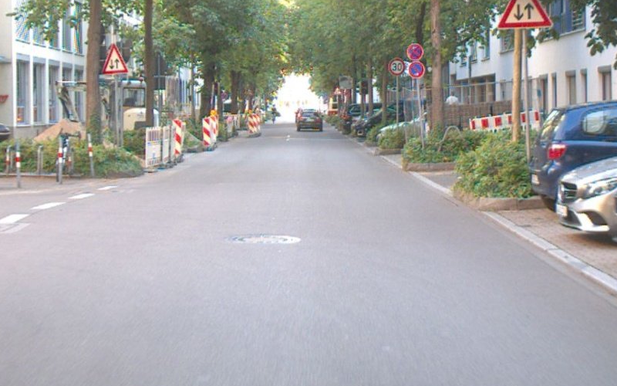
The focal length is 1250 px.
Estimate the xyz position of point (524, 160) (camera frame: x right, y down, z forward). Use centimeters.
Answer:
(327, -47, 1891)

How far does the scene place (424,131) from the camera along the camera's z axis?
121ft

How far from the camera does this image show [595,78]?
128 feet

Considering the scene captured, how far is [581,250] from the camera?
13.5 m

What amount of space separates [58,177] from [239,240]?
15344 millimetres

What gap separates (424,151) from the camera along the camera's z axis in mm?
31779

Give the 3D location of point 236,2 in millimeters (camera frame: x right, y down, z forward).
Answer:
(-3253, -8187, 55982)

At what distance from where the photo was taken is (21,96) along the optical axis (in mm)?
48658

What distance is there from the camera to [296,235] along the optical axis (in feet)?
47.6

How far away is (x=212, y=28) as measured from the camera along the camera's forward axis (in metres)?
55.3

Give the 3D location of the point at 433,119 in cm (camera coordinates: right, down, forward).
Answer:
(377, -213, 3761)

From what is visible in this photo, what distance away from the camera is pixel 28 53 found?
49501mm

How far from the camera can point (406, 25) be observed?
142 feet

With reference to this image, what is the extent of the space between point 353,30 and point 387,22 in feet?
8.14
